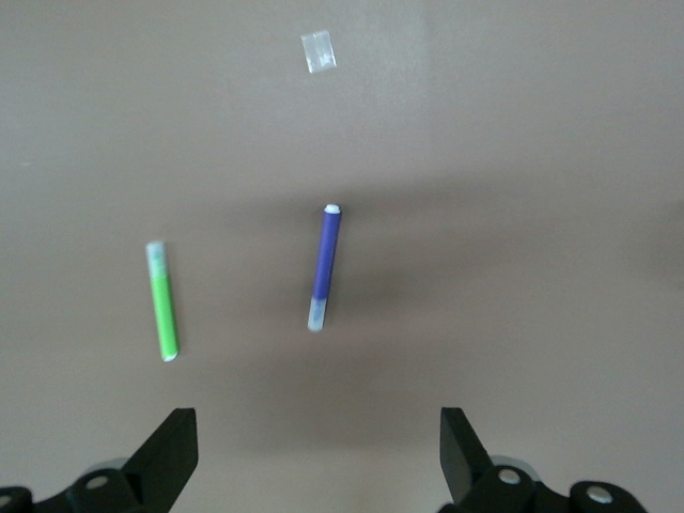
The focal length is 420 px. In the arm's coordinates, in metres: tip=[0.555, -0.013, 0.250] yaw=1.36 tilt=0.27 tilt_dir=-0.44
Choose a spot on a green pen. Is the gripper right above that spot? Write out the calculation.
Green pen: at (155, 250)
Spot straight below the gripper: (349, 235)
Offset right in the image ≈ -0.198 m
Offset up in the image ≈ -0.015 m
Image right, in the arm's axes = (cos(yaw), sin(yaw)) = (cos(1.36), sin(1.36)) = (0.209, 0.978)
Image up, in the arm's axes = (-sin(yaw), cos(yaw)) = (-0.978, 0.209)
Move = offset right · image right + offset up · image up = -0.198 · (0.209, 0.978) + (-0.015) · (-0.978, 0.209) = (-0.027, -0.197) m
New position = tip + move = (0.555, -0.013) + (-0.027, -0.197) = (0.528, -0.210) m
Distance to move = √((-0.027)² + (-0.197)²) = 0.199 m
Lined up (within 0.02 m)? 0.199 ≥ 0.02, so no
